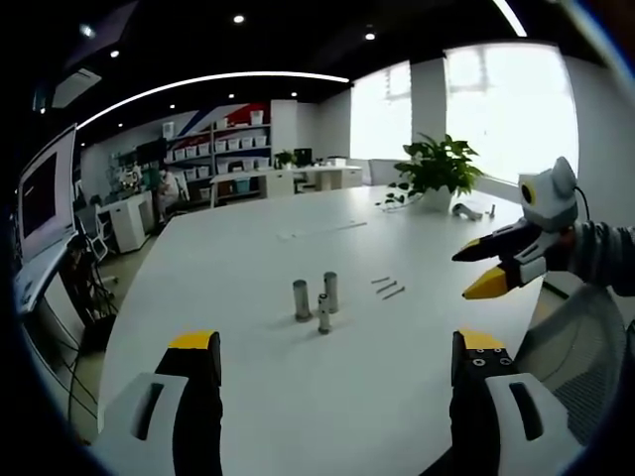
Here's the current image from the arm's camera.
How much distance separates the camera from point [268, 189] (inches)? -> 110.4 in
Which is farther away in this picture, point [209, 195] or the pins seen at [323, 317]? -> point [209, 195]
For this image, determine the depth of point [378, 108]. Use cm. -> 342.9 cm
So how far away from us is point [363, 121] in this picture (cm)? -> 387.6 cm
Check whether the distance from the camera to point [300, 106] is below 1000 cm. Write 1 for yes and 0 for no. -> 1
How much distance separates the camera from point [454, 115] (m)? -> 2.096 m
